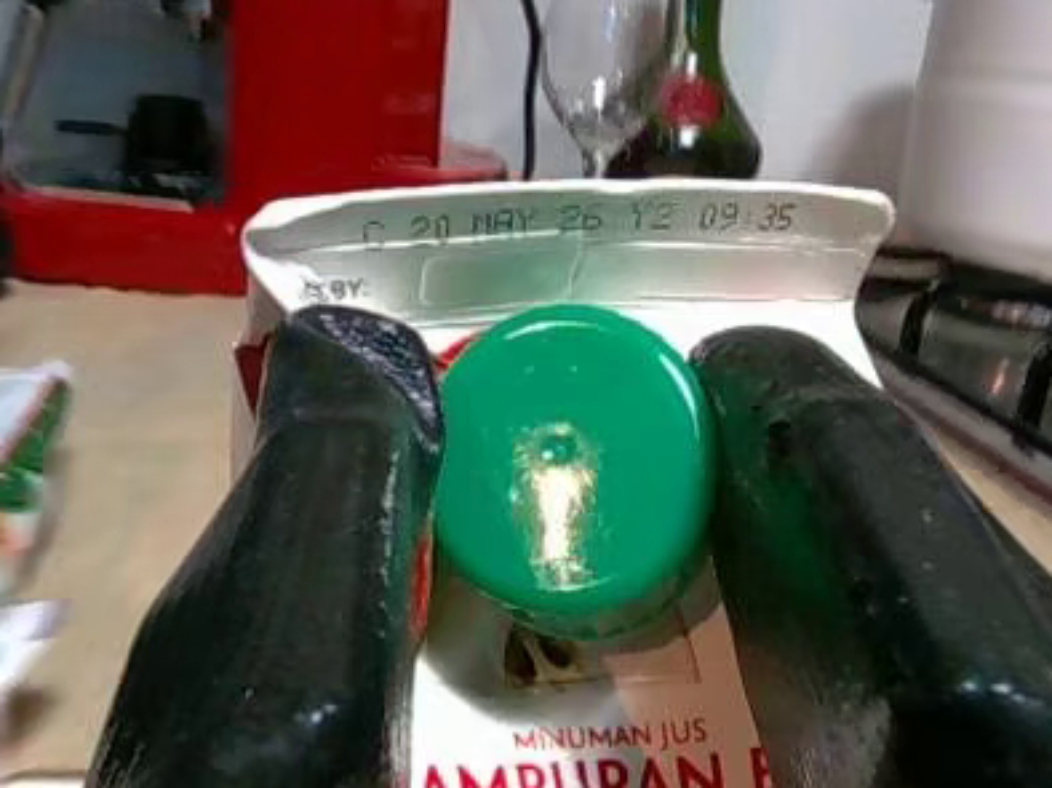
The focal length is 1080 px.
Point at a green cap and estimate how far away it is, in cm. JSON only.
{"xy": [572, 492], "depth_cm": 9.1}
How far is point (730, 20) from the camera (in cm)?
70.4
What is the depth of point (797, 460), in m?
0.08
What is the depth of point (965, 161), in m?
0.56
